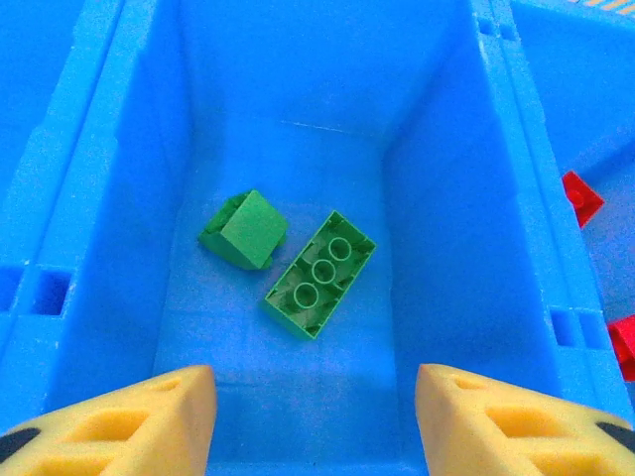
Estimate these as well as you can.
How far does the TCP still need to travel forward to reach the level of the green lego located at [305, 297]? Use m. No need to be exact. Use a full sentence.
The remaining forward travel before the fingers are even with the green lego located at [305, 297] is 0.10 metres.
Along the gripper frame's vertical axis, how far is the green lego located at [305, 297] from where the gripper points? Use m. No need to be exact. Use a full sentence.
In the gripper's frame, the vertical correction needed to align with the green lego located at [305, 297] is 0.04 metres down.
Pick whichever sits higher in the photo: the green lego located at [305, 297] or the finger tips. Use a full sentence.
The green lego located at [305, 297] is higher in the photo.
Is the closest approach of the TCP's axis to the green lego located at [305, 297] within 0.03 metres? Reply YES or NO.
NO.
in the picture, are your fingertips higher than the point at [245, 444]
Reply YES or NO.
YES.
